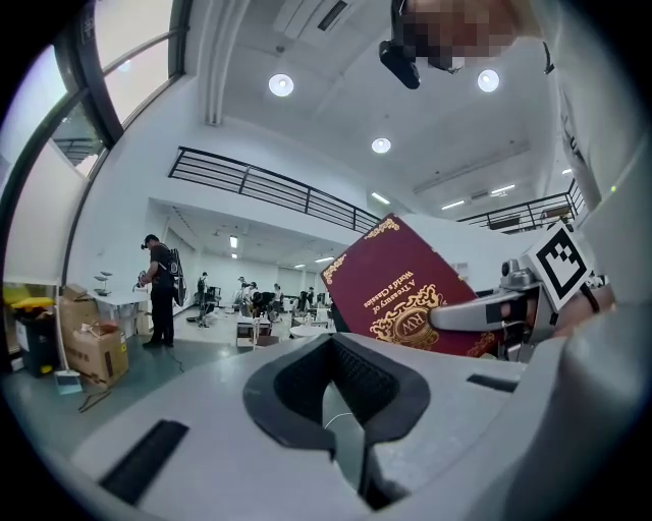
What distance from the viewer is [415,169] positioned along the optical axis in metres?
5.41

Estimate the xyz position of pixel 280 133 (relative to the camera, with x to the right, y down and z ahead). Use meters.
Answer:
(-1.295, -3.453, 3.431)

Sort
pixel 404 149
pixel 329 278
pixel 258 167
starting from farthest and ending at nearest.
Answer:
pixel 404 149 > pixel 258 167 > pixel 329 278

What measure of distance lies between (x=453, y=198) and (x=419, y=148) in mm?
4112

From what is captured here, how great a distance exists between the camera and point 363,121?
12.412ft

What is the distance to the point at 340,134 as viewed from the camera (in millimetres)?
4374

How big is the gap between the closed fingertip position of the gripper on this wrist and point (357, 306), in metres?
0.11

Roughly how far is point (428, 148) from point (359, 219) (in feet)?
12.64

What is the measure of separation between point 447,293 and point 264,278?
27.215 ft

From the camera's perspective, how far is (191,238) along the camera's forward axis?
15.438 feet

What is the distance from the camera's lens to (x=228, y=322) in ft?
15.46

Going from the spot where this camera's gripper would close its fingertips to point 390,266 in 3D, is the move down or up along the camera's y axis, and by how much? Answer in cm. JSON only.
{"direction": "up", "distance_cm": 4.4}

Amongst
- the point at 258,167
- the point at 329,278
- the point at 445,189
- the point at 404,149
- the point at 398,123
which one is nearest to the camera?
the point at 329,278

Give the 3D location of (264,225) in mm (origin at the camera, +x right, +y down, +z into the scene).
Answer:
(-1356, -729, 3107)

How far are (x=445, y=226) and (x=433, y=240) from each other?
20.68 inches

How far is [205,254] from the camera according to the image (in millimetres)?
6245

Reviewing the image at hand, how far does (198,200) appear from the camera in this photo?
231.1cm

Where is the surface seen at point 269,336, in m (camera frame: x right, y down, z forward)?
(-0.878, 1.160, 2.093)

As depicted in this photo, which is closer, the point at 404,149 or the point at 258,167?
the point at 258,167

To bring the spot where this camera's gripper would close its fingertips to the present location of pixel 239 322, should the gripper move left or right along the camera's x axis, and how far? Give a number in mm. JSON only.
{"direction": "left", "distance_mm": 1635}

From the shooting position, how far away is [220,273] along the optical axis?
256.86 inches

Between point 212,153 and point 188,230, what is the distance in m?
3.04

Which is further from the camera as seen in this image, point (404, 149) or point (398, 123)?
point (404, 149)

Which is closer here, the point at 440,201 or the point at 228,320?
the point at 228,320

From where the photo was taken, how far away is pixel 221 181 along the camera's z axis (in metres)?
2.65

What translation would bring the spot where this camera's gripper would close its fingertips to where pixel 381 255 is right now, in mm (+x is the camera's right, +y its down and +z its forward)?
(69, -58, 105)

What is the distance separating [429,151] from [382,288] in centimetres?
687.9
